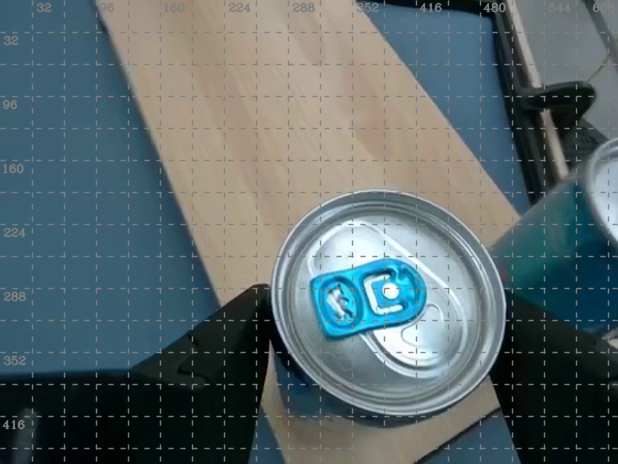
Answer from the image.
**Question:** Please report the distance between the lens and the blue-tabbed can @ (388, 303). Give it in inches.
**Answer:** 4 inches.

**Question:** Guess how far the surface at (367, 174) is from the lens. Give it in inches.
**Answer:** 11 inches.

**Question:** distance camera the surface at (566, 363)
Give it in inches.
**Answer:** 3 inches.

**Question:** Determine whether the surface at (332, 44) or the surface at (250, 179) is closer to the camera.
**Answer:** The surface at (250, 179).

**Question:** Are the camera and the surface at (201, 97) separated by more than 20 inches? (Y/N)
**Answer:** N.

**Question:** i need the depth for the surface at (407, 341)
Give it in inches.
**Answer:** 4 inches.

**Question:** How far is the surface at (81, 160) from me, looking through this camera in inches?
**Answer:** 12 inches.

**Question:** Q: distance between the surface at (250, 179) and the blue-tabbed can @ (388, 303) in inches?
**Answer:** 7 inches.

